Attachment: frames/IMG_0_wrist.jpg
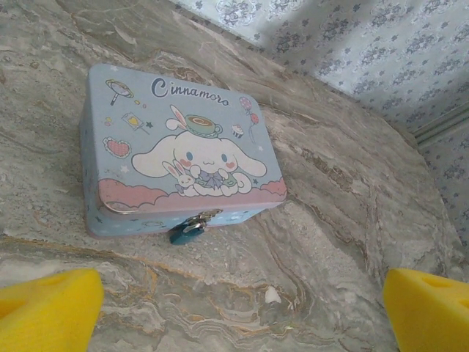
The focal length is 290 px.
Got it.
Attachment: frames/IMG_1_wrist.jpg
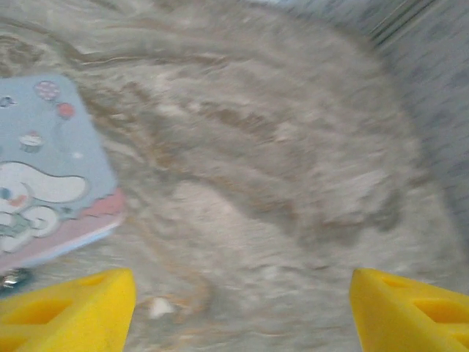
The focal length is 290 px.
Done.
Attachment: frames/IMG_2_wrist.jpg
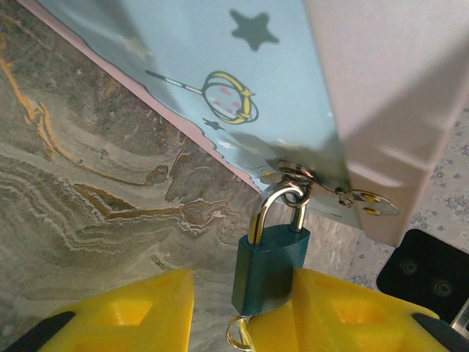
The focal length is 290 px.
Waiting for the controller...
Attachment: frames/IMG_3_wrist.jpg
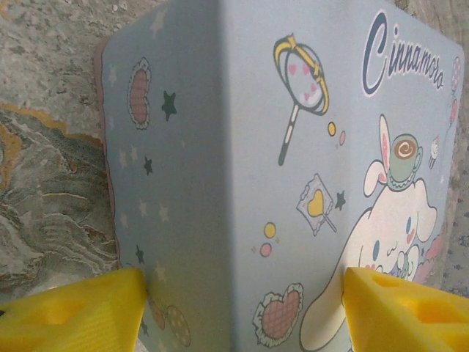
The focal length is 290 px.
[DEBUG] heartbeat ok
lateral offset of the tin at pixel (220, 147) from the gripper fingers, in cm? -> 0.4 cm to the left
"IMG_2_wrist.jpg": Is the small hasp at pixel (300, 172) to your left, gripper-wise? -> no
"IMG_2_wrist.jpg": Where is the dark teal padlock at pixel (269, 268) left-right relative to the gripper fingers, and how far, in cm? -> 0.9 cm to the right
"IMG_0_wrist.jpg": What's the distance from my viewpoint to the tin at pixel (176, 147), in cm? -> ~23.7 cm
